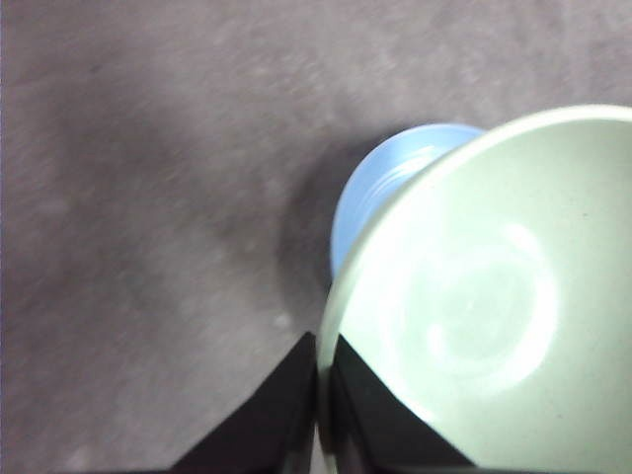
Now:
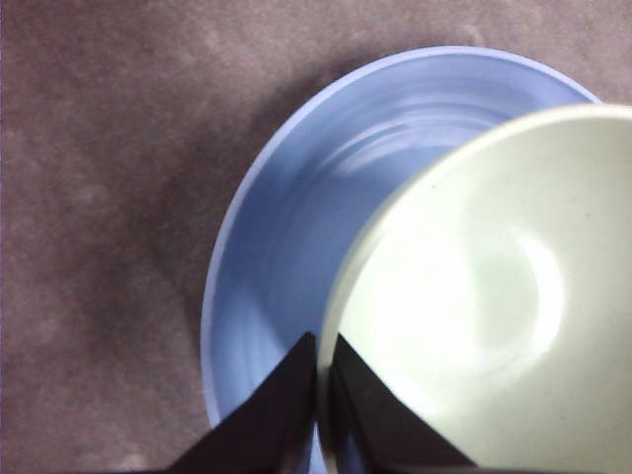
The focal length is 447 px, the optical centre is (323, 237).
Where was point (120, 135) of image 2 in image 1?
[288, 159]
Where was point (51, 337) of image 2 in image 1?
[253, 250]
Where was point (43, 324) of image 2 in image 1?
[250, 243]
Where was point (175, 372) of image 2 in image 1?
[308, 277]
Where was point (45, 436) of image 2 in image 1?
[247, 298]
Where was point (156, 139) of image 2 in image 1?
[303, 163]
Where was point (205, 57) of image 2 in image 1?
[327, 127]
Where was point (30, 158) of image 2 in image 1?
[247, 165]
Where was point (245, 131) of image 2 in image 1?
[345, 163]
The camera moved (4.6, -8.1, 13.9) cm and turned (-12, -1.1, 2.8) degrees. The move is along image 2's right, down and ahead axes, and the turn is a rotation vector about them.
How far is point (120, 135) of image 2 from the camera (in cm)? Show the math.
Match in image 1: (288, 159)
Lens distortion: small
Corrected for the turn = (288, 159) rotated by (12, 1.1, -2.8) degrees = (288, 59)
Disparity in x = 288 − 120 = 168 px
Pixels from centre = 288 − 323 = -35 px
Depth = (focal length × move right − pixels from centre × move ahead) / disparity = (447 × 4.6 − (-35) × 13.9) / 168 = (2056.2 − (-486.5)) / 168 = 2542.7 / 168 = 15.1 cm
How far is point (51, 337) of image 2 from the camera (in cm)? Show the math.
Match in image 1: (253, 250)
Lens distortion: small
Corrected for the turn = (253, 250) rotated by (12, 1.1, -2.8) degrees = (259, 159)
Disparity in x = 259 − 51 = 208 px
Pixels from centre = 259 − 323 = -64 px
Depth = (focal length × move right − pixels from centre × move ahead) / disparity = (447 × 4.6 − (-64) × 13.9) / 208 = (2056.2 − (-889.6)) / 208 = 2945.8 / 208 = 14.2 cm
